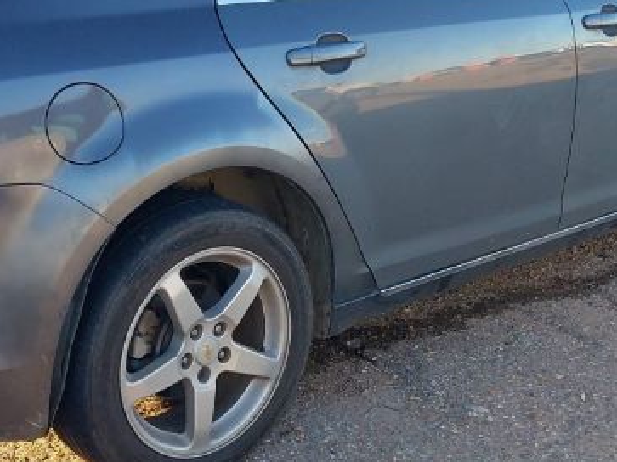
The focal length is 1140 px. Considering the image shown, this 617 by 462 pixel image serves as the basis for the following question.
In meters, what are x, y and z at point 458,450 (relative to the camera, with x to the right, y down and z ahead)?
(0.40, 0.60, 3.15)

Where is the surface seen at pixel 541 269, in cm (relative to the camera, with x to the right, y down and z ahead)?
(91, 15, 457)

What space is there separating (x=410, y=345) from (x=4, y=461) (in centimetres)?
142

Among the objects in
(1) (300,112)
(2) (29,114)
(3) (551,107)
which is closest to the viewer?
(2) (29,114)

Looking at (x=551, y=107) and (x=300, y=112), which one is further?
(x=551, y=107)

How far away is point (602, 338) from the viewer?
3.91 metres

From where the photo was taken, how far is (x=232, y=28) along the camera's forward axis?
281 centimetres

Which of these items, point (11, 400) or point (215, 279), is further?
point (215, 279)

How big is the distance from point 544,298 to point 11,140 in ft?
8.04

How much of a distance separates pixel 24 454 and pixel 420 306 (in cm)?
164

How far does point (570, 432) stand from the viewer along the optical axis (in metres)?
3.27

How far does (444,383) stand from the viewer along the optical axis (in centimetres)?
355

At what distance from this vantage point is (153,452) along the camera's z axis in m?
2.80

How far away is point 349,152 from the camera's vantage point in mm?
3059

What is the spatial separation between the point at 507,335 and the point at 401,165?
3.17 ft

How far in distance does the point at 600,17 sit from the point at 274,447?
1.77 metres

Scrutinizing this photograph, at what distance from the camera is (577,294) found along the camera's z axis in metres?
4.31

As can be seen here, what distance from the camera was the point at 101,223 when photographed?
2.51m

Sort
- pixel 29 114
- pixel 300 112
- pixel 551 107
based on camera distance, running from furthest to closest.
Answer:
pixel 551 107, pixel 300 112, pixel 29 114

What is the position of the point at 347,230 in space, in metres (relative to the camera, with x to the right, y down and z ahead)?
(0.11, 0.00, 3.15)

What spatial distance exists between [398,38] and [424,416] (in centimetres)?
108

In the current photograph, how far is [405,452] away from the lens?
3131 mm
